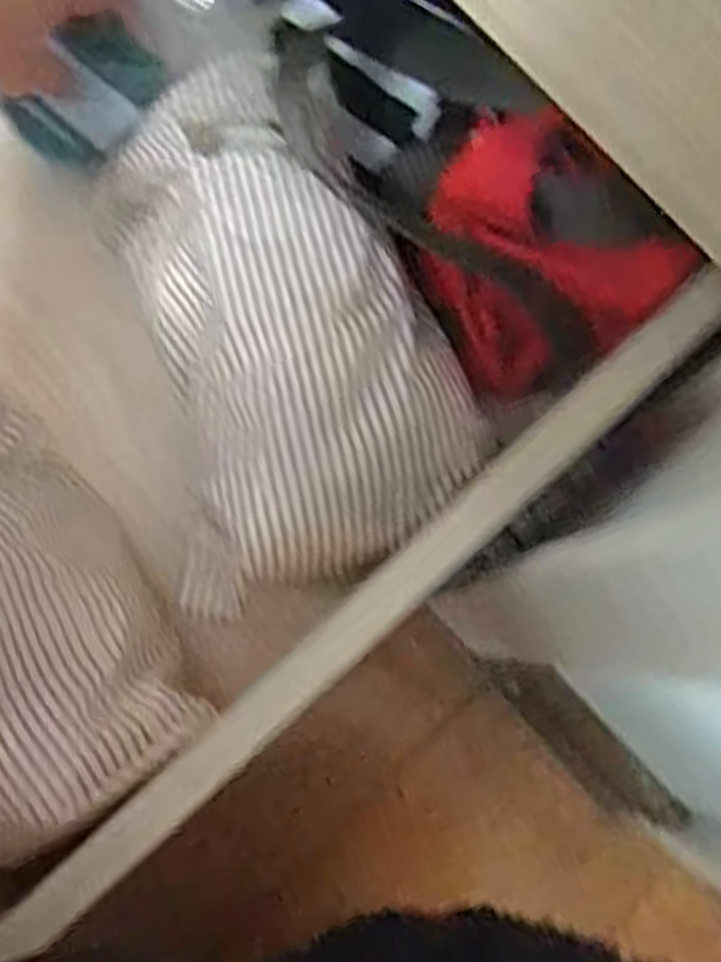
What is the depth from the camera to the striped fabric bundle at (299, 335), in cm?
49.2
